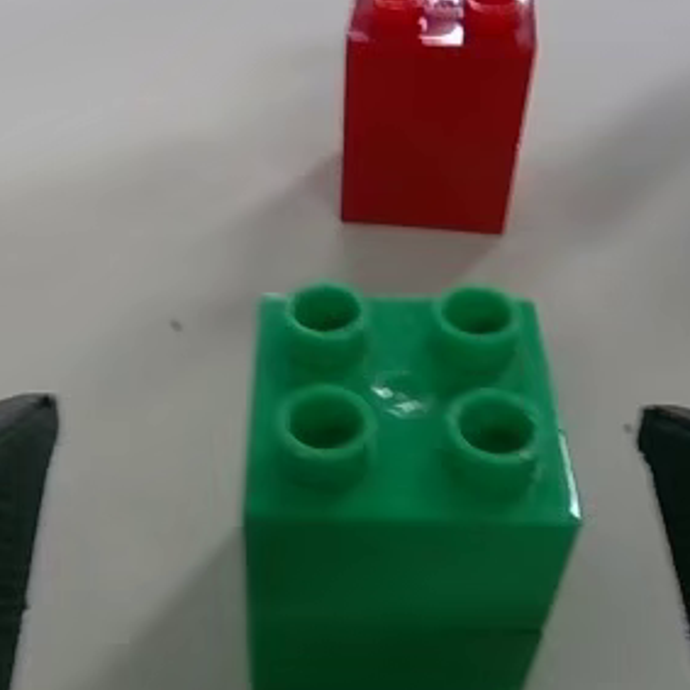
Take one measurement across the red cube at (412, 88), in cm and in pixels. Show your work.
True size ≈ 3.1 cm
Endpoints: (347, 85), (525, 94)
Size in the image = √((525 − 347)² + (94 − 85)²) = 178 px
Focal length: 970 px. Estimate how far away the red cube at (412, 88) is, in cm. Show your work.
Distance = focal length × true size / size in the image = 970 × 3.1 / 178 = 16.9 cm
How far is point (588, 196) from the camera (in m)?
0.19
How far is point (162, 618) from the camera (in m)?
0.12
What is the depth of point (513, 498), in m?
0.09
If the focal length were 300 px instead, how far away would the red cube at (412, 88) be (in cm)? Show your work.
Distance = focal length × true size / size in the image = 300 × 3.1 / 178 = 5.2 cm
